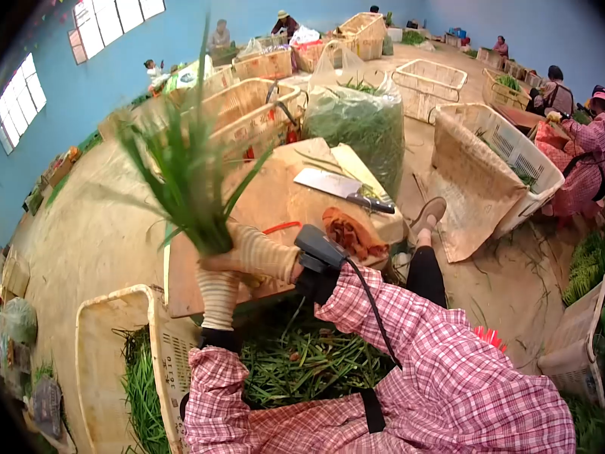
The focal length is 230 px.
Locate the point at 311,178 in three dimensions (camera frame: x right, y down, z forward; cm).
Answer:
(2.5, -13.6, 64.0)

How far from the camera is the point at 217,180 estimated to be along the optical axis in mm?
301

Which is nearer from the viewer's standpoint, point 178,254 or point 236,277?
point 236,277

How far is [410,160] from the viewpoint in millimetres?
1220

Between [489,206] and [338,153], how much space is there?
0.699 metres

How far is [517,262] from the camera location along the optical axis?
0.760 m

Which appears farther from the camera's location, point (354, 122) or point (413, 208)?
point (413, 208)

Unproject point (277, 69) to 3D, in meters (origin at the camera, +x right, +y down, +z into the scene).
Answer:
(-0.332, -1.904, 2.335)

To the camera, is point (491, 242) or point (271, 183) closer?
point (271, 183)

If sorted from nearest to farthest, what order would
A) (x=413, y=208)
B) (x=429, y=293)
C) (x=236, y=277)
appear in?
1. (x=236, y=277)
2. (x=429, y=293)
3. (x=413, y=208)

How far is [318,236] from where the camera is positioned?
0.966 feet

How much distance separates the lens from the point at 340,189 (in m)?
0.602

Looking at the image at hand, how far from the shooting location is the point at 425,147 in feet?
4.289

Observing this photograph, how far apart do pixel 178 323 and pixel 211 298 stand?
0.391m

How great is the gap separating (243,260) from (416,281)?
2.180 feet

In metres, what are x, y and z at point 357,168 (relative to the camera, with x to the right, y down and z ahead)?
(0.163, -0.176, 0.669)

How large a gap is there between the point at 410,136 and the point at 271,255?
4.924 ft

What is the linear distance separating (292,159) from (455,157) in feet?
2.563

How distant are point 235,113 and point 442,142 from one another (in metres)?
1.101

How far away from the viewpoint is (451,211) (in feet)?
3.150

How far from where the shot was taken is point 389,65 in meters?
2.786

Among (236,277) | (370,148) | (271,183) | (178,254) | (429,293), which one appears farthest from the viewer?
(370,148)

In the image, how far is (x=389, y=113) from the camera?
763 millimetres
